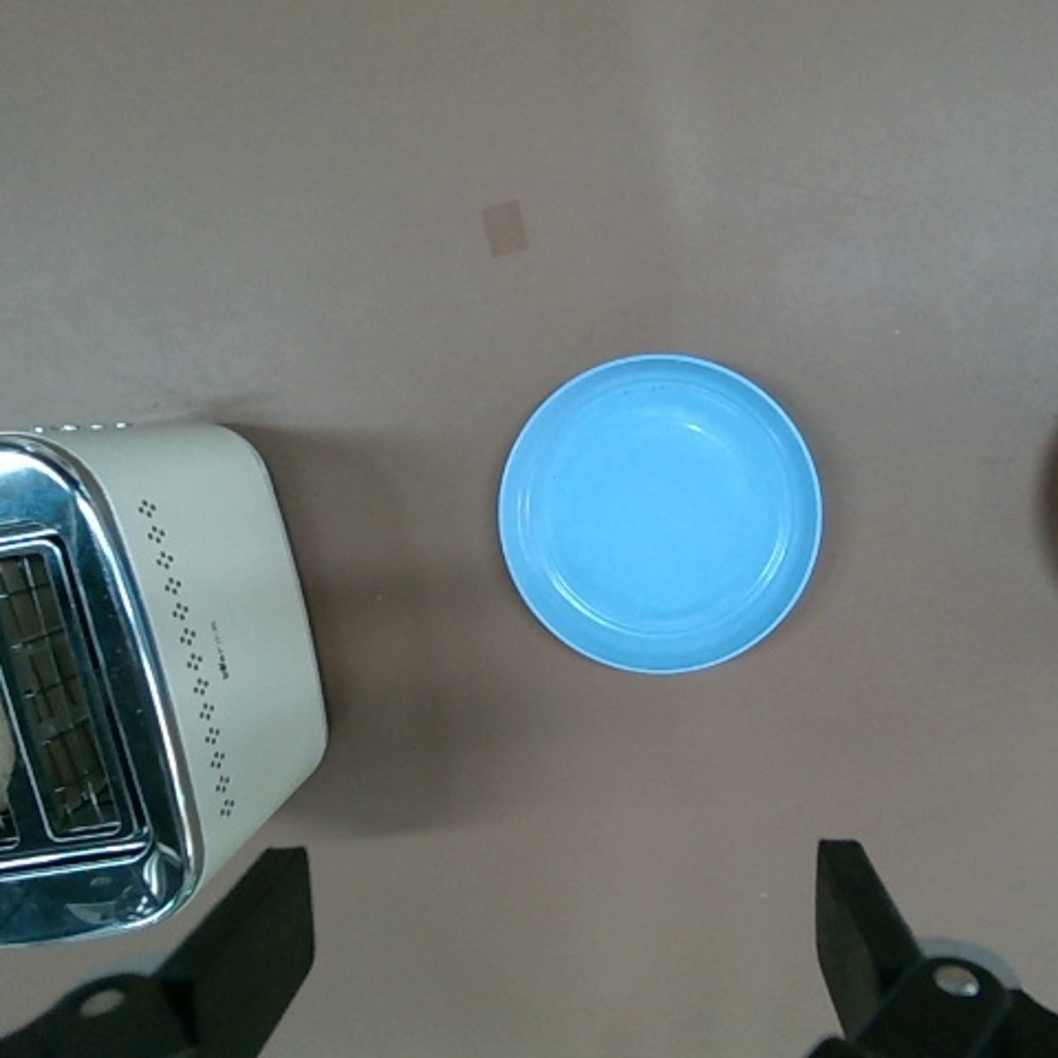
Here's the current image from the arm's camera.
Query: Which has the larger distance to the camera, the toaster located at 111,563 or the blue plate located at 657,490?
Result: The blue plate.
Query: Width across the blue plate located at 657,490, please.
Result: 19.8cm.
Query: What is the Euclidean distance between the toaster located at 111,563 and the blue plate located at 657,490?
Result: 30.0cm.
